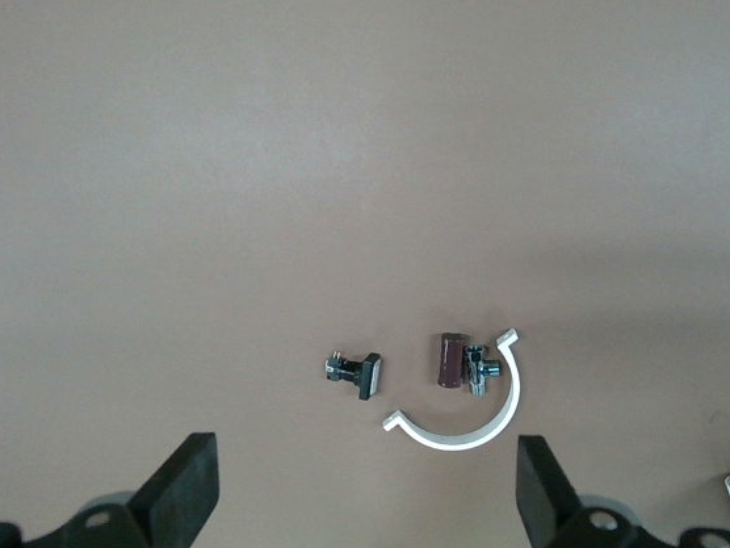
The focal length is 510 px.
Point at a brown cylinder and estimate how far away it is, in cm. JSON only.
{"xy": [454, 343], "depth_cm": 59.8}
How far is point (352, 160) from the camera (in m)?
0.596
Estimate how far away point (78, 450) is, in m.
0.678
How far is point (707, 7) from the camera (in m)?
0.547
